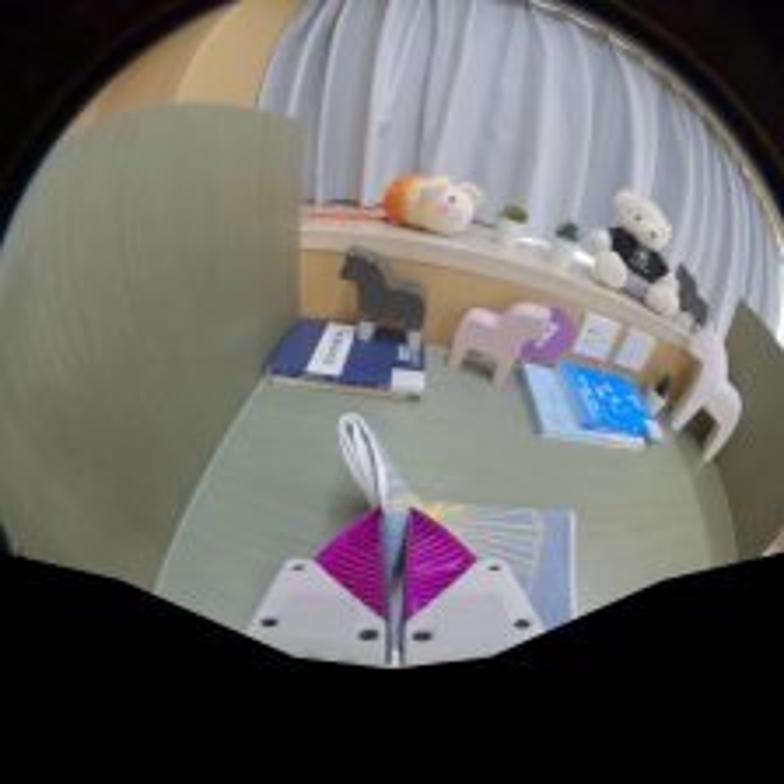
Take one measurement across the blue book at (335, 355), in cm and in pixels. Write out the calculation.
True size ≈ 22.2 cm
Endpoints: (283, 349), (422, 365)
Apparent size = √((422 - 283)² + (365 - 349)²) = 140 px
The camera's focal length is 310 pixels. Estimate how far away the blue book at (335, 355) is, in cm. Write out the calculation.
Distance from the camera = focal length · true size / apparent size = 310 · 22.2 / 140 = 49.2 cm
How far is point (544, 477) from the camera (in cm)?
36.8
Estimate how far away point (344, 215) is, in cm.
56.1
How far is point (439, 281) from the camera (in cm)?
48.9
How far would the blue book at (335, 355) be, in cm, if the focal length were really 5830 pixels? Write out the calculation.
Distance from the camera = focal length · true size / apparent size = 5830 · 22.2 / 140 = 924.5 cm
